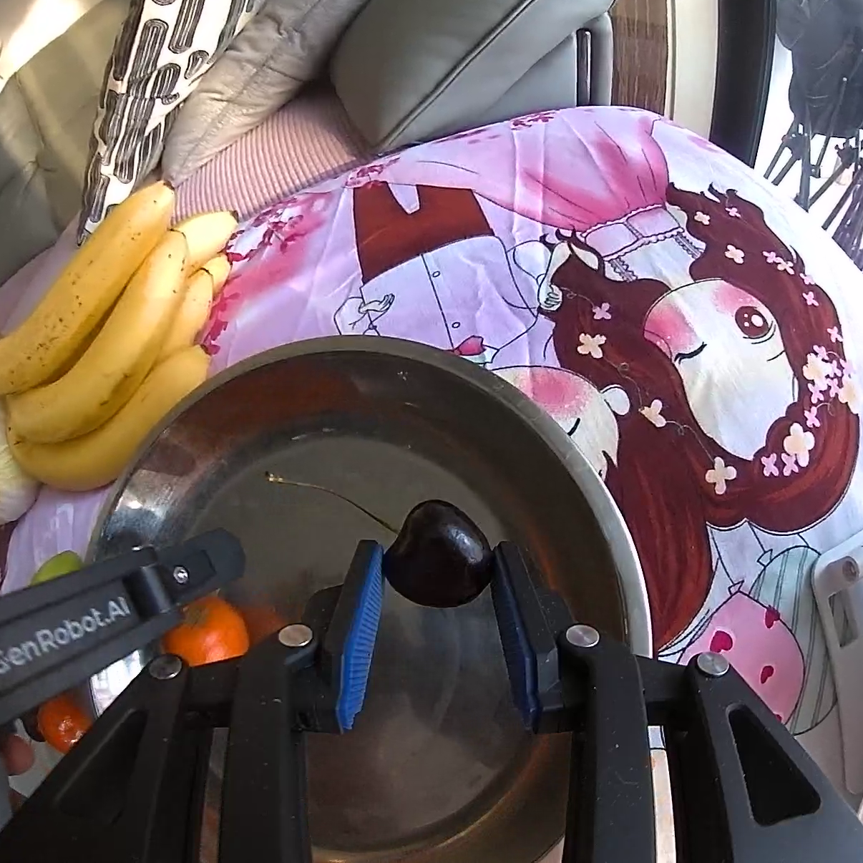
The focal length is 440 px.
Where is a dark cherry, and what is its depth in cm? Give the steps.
Pixel: (441, 560)
Endpoints: (398, 533), (487, 584)
Size in the image = √((487 - 398)² + (584 - 533)²) = 103 px
True size ≈ 2.7 cm
Depth = focal length × true size / size in the image = 440 × 2.7 / 103 = 11.5 cm
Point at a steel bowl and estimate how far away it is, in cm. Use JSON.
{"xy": [437, 773], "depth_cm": 12.1}
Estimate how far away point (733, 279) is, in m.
0.170
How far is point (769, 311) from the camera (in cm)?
15.8
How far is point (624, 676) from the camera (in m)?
0.064
